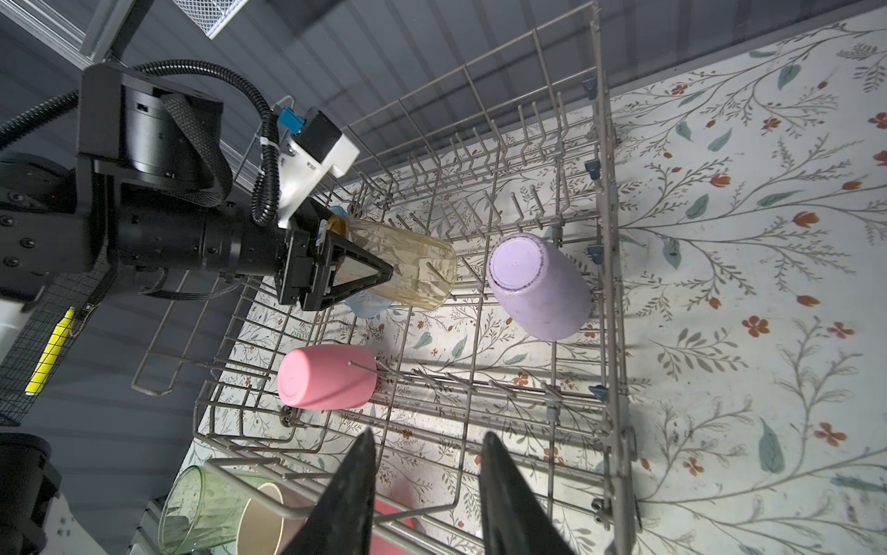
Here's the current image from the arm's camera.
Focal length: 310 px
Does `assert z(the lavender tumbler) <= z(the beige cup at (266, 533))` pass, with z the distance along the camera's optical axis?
yes
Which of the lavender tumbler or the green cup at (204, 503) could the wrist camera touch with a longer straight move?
the green cup
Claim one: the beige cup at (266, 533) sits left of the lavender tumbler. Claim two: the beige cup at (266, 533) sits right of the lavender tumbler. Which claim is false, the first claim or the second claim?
the second claim
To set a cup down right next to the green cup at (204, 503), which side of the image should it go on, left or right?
left
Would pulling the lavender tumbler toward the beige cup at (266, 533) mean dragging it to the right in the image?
no
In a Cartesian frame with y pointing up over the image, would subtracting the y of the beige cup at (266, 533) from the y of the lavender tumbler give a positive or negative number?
positive
